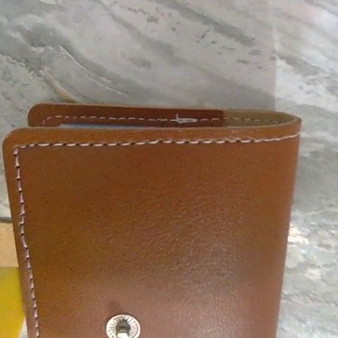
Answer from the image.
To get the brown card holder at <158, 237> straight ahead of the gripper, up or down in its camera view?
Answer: up
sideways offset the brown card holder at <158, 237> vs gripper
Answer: 0.8cm left
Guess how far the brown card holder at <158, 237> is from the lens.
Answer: 9.0cm
